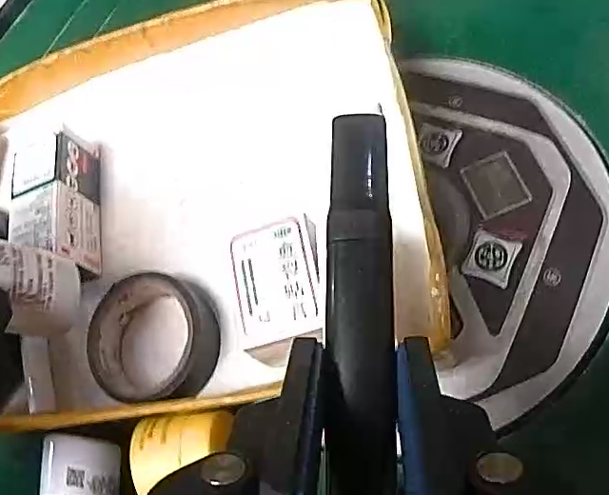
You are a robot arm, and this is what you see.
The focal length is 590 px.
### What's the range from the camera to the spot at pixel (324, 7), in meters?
0.270 meters.

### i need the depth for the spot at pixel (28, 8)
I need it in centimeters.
45.1 centimeters.

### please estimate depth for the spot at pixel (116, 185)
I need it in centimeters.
29.2 centimeters.

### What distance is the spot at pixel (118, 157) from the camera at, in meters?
0.298 meters.

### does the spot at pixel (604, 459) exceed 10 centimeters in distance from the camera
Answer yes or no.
Yes.

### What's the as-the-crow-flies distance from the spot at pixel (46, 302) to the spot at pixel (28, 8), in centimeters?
35.3 centimeters.

